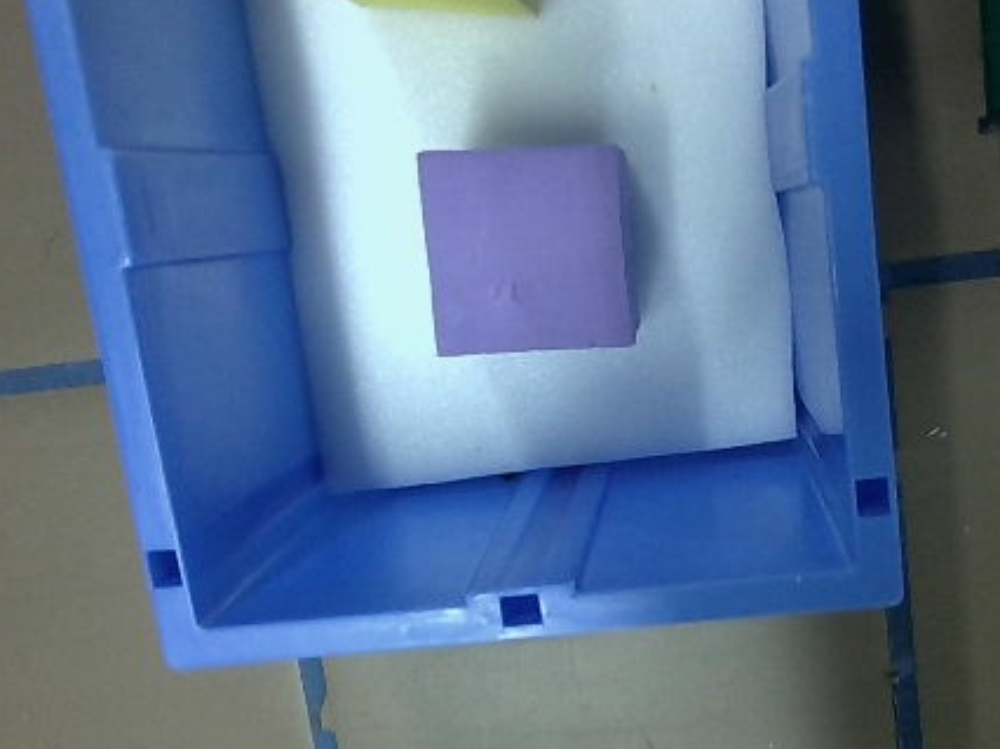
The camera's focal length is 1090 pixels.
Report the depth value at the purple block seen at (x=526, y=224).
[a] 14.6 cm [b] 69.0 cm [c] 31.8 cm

c

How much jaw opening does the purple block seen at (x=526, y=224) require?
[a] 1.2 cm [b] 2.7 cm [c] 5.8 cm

c

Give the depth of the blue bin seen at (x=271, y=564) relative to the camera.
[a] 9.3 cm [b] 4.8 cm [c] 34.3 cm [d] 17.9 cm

c

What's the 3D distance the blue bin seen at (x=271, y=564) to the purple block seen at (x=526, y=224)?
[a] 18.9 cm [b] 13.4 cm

b

